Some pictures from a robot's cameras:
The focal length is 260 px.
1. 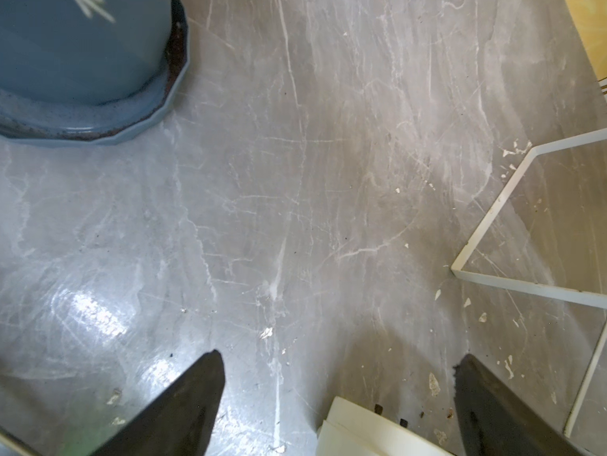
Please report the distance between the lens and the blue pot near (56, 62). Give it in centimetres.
12.8 cm
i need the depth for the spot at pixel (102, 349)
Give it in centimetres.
17.5 cm
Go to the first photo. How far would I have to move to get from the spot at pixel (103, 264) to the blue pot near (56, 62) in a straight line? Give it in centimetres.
10.1 cm
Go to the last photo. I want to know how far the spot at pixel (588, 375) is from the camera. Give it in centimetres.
33.0 cm
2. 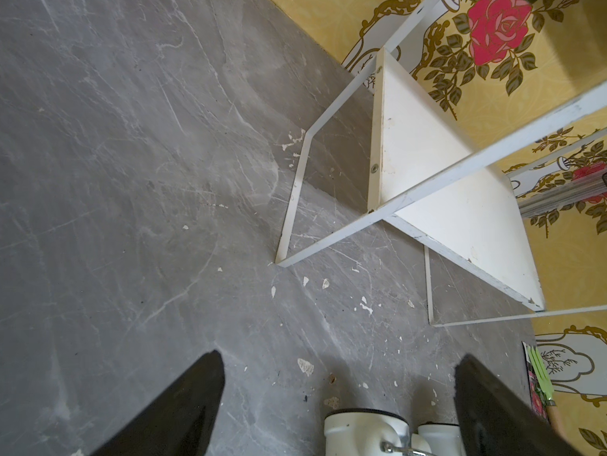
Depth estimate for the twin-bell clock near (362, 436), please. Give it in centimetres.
21.2 cm
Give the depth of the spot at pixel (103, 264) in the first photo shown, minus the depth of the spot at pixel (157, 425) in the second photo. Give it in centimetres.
10.4 cm
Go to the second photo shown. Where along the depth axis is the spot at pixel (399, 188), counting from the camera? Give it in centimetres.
19.9 cm
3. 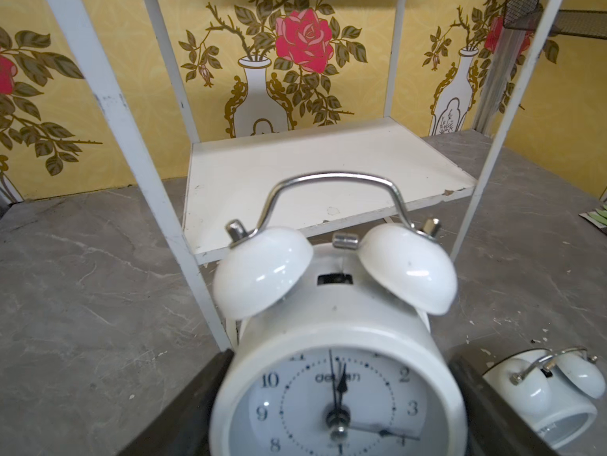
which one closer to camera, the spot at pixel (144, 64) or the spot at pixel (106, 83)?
the spot at pixel (106, 83)
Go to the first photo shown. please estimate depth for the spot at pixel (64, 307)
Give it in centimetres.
17.0 cm
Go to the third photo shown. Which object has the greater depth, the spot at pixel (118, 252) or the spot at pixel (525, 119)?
the spot at pixel (525, 119)
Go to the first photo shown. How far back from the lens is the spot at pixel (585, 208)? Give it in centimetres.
34.1 cm
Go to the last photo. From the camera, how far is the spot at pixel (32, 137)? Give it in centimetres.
54.9 cm
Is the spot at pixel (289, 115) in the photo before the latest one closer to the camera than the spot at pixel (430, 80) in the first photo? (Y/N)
N
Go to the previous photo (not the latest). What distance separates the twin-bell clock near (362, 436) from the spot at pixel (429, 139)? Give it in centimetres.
26.0 cm
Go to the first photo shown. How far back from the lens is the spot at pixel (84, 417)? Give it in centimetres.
17.3 cm
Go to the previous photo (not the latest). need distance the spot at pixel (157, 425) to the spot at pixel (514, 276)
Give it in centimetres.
33.5 cm
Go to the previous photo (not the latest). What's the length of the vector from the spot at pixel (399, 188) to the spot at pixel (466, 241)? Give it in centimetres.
9.4 cm
